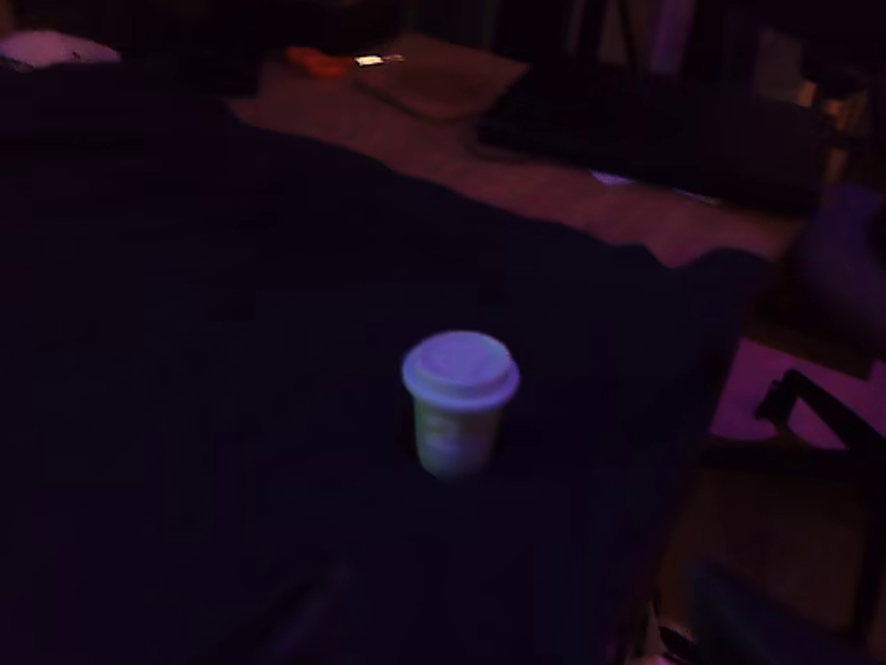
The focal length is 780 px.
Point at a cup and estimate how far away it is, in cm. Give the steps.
Position in the image: (461, 374)
Edges: (452, 332), (479, 469)
Size in pixels = sqrt((479 - 452)^2 + (469 - 332)^2) = 140 px
True size: about 4.5 cm
Depth = focal length * true size / size in pixels = 780 * 4.5 / 140 = 25.1 cm
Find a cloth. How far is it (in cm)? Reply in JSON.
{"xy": [178, 299], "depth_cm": 32.6}
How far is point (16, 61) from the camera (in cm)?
53.2
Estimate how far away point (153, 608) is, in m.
0.211
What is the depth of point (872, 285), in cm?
94.9
